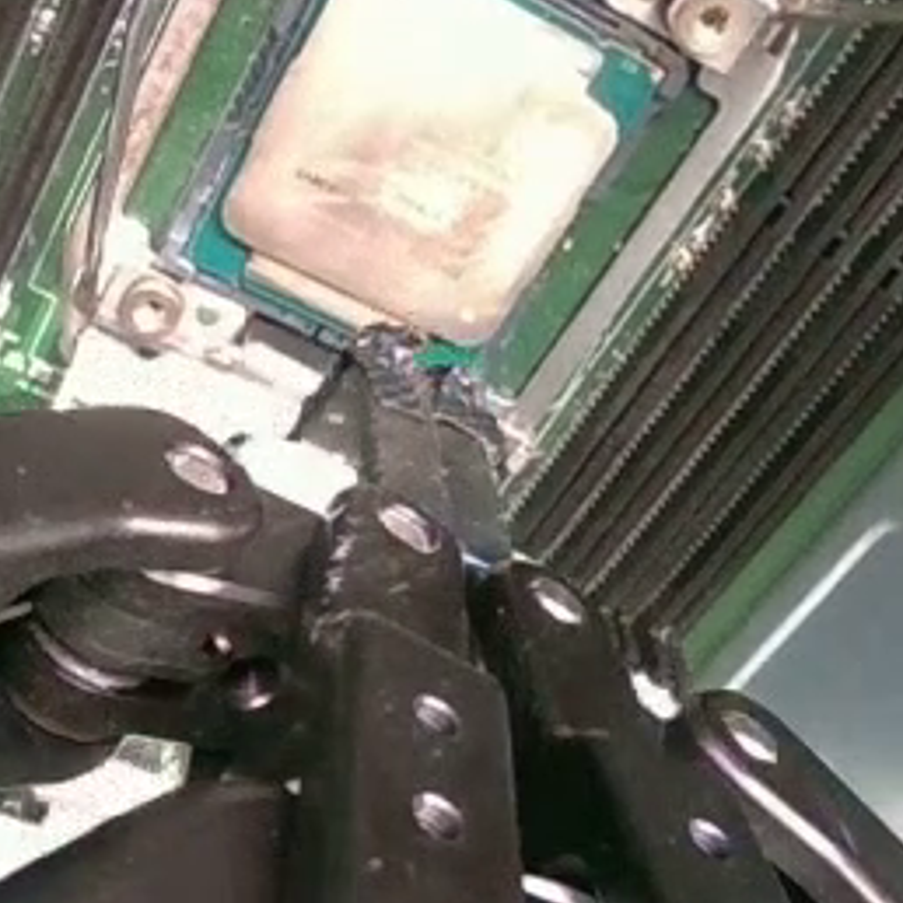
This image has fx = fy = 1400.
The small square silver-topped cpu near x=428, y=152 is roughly 4.3 centimeters across.
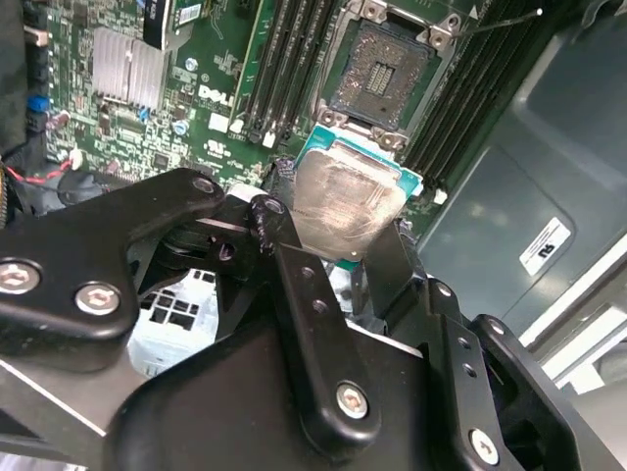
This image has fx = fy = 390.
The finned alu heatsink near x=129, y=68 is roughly 4.6 centimeters across.
